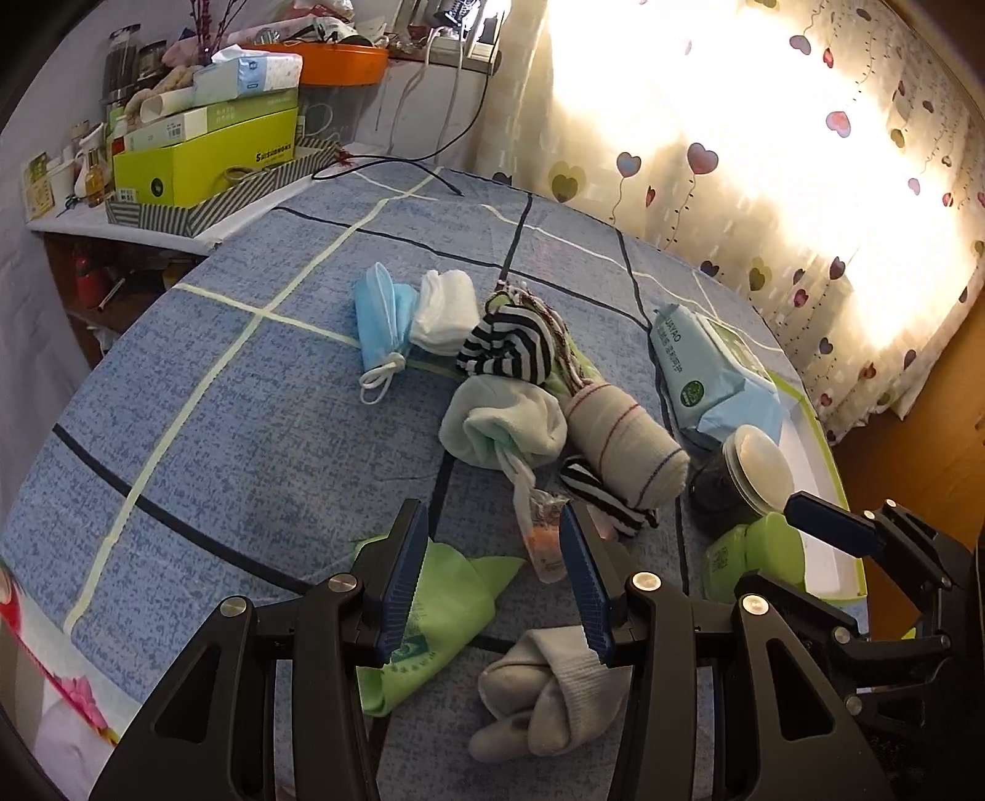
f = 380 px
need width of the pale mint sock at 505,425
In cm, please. Around 6.5 centimeters.
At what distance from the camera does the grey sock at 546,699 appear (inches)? Around 4.4 inches.
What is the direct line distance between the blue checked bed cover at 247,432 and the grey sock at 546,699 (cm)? Around 19.7 centimeters.
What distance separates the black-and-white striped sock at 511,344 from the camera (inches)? Around 8.1 inches.
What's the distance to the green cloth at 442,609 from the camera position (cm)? Around 14.7 centimeters.
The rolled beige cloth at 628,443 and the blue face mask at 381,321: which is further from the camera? The blue face mask.
